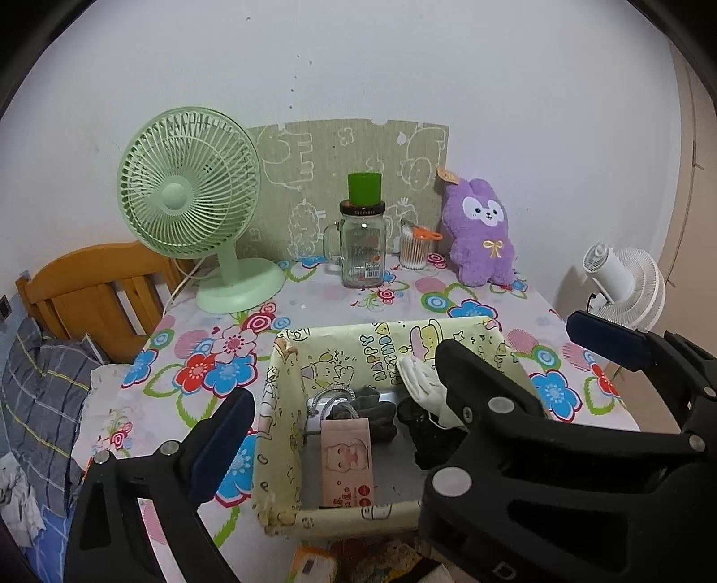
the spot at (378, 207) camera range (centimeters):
39.5
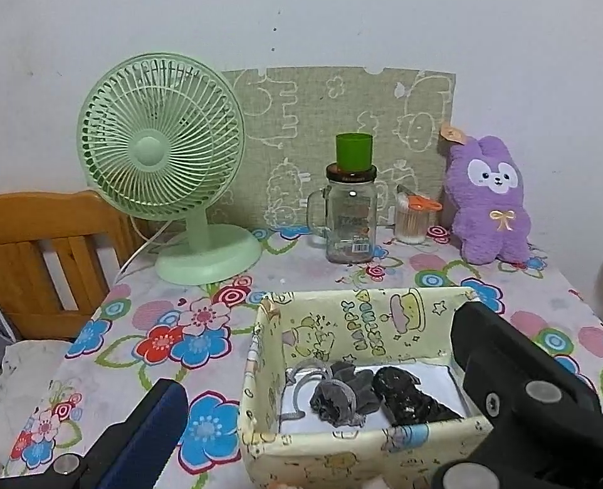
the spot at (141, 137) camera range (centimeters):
40.5
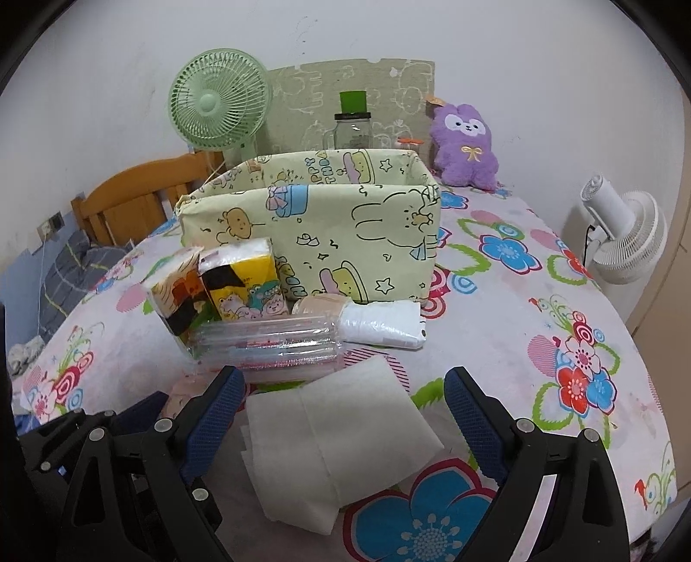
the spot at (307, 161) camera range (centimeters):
27.4
